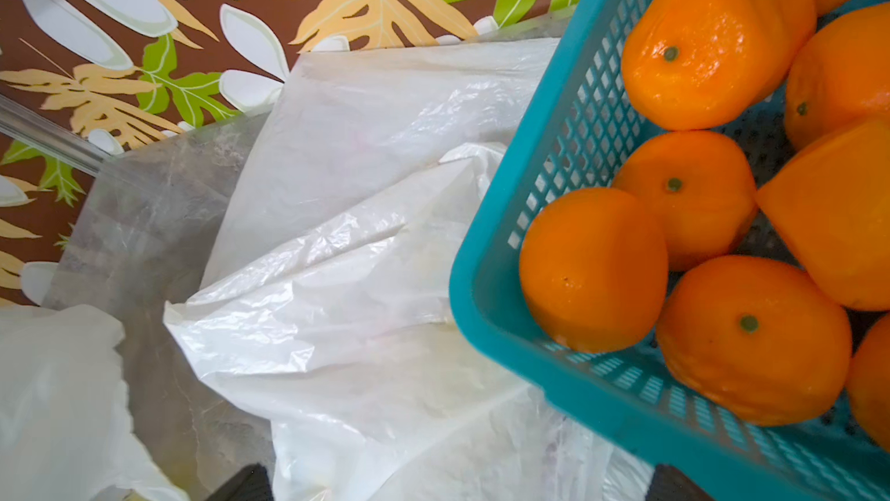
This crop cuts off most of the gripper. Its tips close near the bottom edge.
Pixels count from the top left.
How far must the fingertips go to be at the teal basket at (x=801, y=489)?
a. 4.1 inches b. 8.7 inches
a
